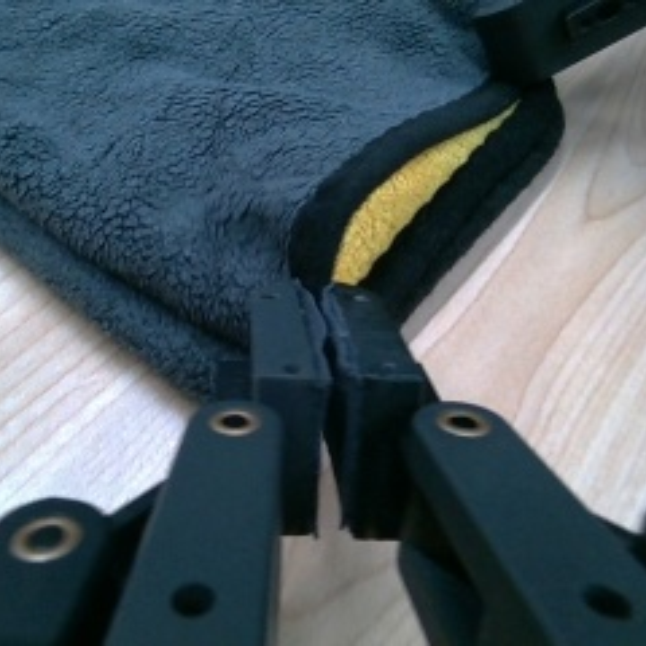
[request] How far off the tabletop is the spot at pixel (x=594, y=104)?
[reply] It's 0 centimeters up.
